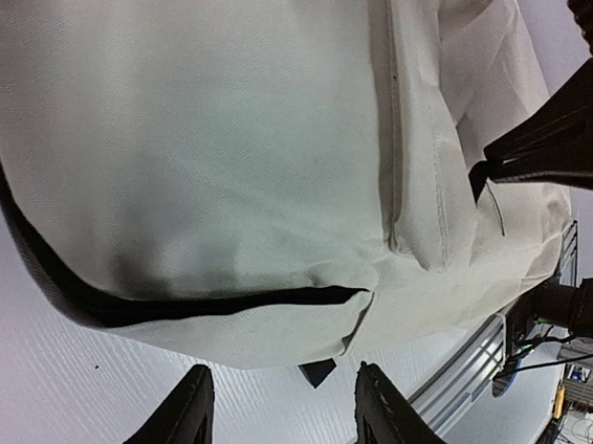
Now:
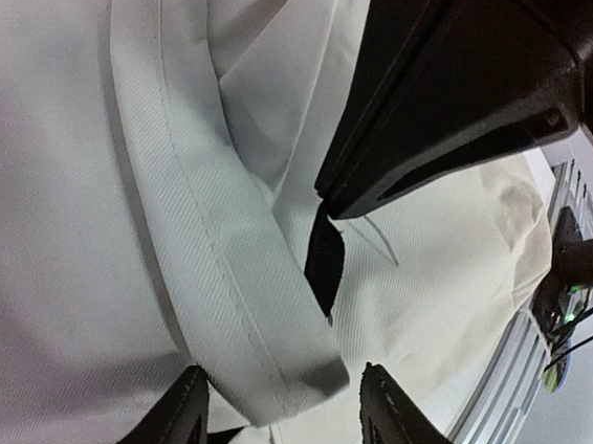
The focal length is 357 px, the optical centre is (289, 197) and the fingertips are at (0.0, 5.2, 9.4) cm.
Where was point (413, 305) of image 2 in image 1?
[491, 240]
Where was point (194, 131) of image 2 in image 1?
[429, 68]
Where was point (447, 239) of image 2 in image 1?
[515, 212]
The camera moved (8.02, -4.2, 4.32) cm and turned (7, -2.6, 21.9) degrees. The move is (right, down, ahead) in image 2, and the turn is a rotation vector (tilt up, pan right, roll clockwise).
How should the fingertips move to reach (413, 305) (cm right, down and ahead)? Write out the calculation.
In image 1: (491, 240)
Lens distortion: too large to triangulate
Depth by eye ≈ 13.1 cm
Right of the camera ≈ 4.9 cm
Down from the camera ≈ 4.2 cm
Offset = (right, down, depth) - fingertips = (4.9, 4.2, 13.1) - (0.0, 5.2, 9.4) = (4.9, -1.0, 3.7) cm
If I closed now, would that point be between the fingertips? no
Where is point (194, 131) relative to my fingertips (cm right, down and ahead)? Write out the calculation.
In image 1: (429, 68)
Lens distortion: large, but it has little effect on this depth
Without the rotation = (429, 68) rotated by (-7, 2.6, -21.9) degrees = (392, 69)
Disparity in x = 392 - 194 = 198 px
Pixels from centre = 392 - 289 = 103 px
Depth = (focal length · move right - pixels from centre · move ahead) / disparity = (357 · 8.02 - 103 · 4.32) / 198 = (2863.14 - 444.96) / 198 = 2418.18 / 198 = 12.2 cm
Right of the camera ≈ -3.4 cm
Down from the camera ≈ -2.3 cm
Offset = (right, down, depth) - fingertips = (-3.4, -2.3, 12.2) - (0.0, 5.2, 9.4) = (-3.4, -7.5, 2.8) cm
If I closed now, would that point be between the fingertips? no
